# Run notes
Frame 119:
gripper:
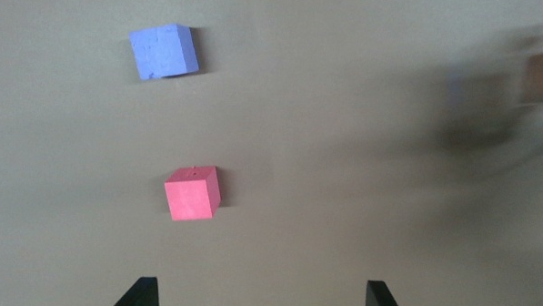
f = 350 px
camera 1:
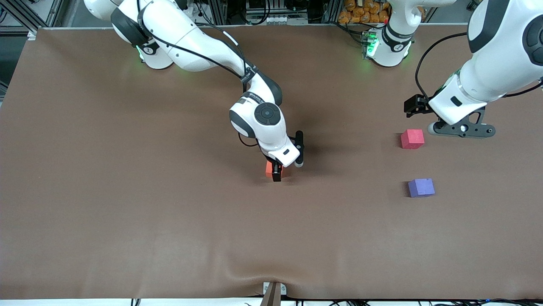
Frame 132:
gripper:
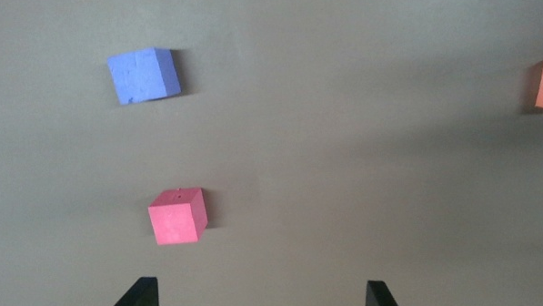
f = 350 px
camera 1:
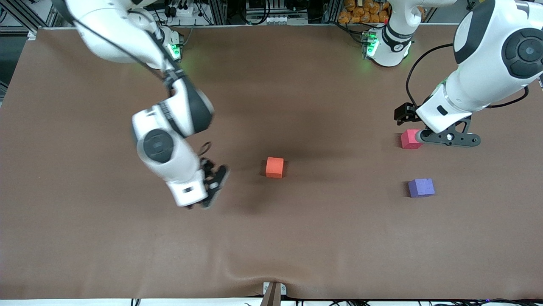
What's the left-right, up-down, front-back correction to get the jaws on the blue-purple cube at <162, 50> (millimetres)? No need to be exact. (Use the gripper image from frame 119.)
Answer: left 141, up 182 and forward 288
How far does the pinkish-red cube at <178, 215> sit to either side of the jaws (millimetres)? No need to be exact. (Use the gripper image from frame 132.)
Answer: left 136
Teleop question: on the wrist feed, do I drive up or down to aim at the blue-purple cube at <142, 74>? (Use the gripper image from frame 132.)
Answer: up
